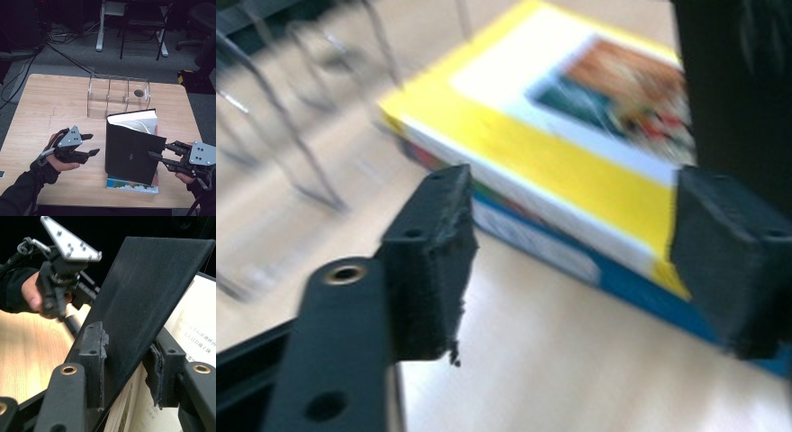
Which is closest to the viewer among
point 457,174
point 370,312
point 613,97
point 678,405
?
point 370,312

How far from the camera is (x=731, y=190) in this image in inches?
3.67

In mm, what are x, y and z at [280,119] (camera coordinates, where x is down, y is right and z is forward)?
(-83, -191, 385)

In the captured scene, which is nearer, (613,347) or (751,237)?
(751,237)

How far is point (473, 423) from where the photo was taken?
19.8 centimetres

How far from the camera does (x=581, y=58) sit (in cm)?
26.9

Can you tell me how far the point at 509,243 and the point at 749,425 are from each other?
154 mm

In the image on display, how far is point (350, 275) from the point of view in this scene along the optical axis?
0.077 metres

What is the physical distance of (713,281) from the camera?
0.089 metres

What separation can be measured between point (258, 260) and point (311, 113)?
158 millimetres

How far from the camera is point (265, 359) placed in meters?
0.072

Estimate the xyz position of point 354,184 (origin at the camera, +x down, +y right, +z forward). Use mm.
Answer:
(-23, -106, 318)

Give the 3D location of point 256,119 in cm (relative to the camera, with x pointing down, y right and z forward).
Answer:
(-8.4, -21.2, 38.8)

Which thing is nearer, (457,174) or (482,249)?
(457,174)

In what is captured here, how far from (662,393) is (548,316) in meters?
0.067

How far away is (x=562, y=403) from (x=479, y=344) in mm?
52

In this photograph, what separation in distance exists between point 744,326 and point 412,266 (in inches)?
2.55

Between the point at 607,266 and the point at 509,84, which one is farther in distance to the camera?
the point at 509,84

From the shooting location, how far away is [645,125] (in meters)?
0.228

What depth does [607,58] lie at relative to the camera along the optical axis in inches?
10.42

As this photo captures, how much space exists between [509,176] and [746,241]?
0.492 ft

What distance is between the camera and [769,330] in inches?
3.18

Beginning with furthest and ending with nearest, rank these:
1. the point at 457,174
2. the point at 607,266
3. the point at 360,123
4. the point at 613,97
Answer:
the point at 360,123 → the point at 613,97 → the point at 607,266 → the point at 457,174
